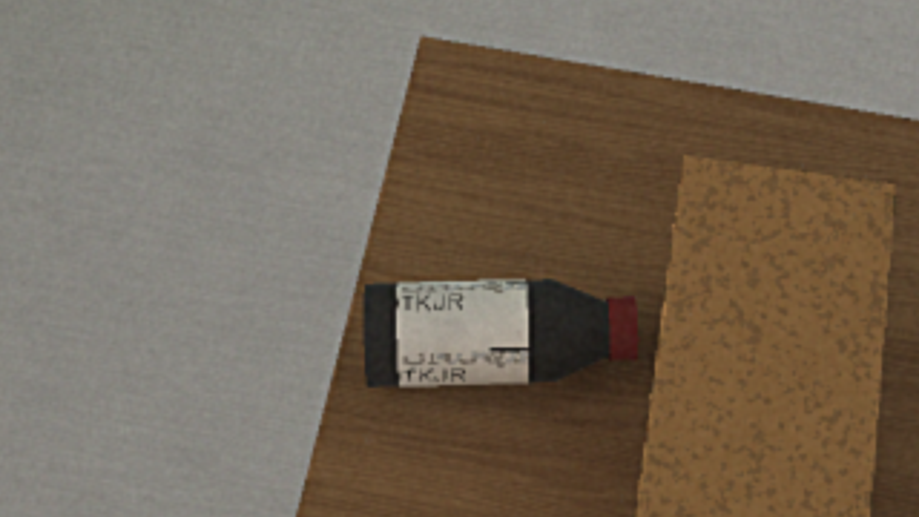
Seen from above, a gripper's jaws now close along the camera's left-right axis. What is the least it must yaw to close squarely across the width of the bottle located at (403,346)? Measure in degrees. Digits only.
89
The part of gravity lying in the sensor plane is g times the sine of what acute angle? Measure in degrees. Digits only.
28
